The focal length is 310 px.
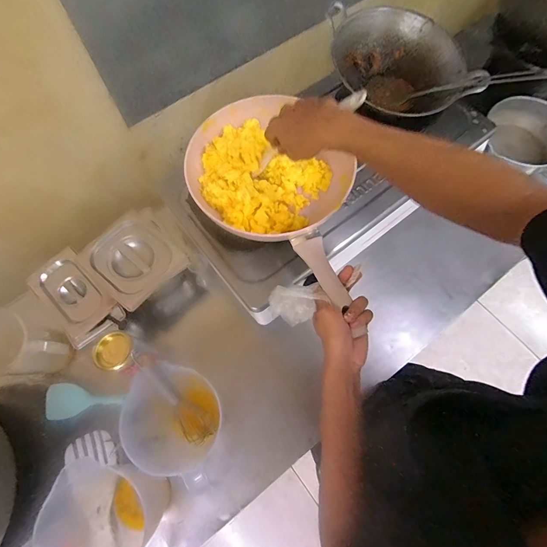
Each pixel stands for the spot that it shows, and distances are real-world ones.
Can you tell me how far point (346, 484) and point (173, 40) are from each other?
1.169m

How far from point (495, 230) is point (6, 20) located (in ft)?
3.122

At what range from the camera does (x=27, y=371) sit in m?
0.577

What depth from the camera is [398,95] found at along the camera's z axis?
706mm

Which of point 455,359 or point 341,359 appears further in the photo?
point 455,359

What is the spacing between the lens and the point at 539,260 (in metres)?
0.309

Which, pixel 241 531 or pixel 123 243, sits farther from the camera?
pixel 241 531

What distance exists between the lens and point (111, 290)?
1.983 ft

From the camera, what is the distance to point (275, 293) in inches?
18.87

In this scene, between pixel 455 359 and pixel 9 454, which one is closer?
pixel 9 454

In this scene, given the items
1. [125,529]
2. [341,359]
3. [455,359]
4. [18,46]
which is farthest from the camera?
[455,359]

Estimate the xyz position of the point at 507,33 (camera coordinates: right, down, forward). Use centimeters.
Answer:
(58.0, -59.7, 81.6)

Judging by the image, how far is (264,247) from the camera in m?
0.611

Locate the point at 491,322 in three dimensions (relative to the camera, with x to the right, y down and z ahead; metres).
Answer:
(1.091, 0.245, 1.581)

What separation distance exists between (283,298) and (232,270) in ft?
0.558

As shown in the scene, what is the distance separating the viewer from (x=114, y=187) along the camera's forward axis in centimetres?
104.5

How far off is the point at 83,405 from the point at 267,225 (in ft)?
1.763

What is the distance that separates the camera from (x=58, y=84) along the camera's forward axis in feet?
2.490

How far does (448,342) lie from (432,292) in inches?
38.90

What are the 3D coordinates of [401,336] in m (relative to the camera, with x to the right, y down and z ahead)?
(0.283, 0.141, 0.689)

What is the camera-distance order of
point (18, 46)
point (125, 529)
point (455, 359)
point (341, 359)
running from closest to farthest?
point (341, 359), point (125, 529), point (18, 46), point (455, 359)

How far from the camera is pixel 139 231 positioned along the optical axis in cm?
65.5

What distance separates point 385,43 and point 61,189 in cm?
98.1
